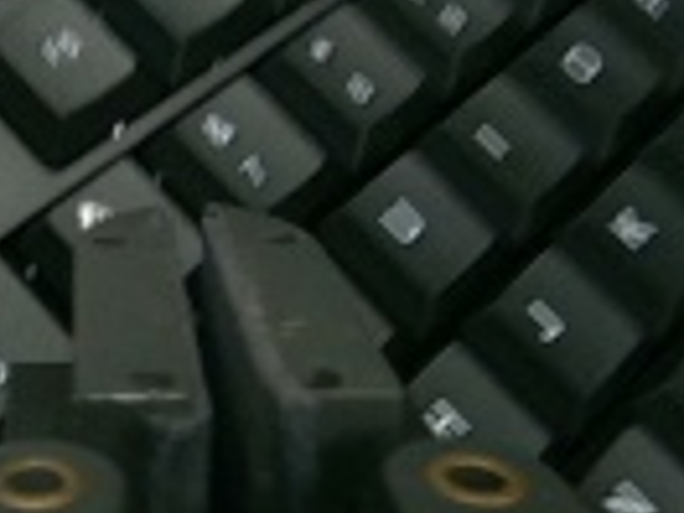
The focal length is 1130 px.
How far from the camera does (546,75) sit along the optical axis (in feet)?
0.492

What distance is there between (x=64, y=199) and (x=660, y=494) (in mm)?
70

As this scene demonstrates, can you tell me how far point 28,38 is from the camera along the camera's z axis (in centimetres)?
12.3

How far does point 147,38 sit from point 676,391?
2.81 inches

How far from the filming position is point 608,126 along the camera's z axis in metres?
0.150

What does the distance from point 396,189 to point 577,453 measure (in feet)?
0.115

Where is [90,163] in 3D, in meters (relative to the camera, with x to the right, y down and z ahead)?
(-0.028, -0.010, 0.122)

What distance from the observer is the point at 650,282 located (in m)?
0.141

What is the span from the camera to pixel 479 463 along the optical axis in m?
0.068

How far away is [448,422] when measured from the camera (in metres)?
0.122

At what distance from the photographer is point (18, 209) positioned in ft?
0.382

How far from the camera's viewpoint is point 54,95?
120mm

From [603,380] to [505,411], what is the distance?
0.013m

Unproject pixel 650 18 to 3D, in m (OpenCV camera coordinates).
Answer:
(0.040, -0.032, 0.161)

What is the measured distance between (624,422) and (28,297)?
0.067 metres

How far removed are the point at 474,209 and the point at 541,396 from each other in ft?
0.074

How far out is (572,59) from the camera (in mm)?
153

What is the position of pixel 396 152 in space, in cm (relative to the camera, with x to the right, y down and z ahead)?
(0.6, -1.3, 14.1)
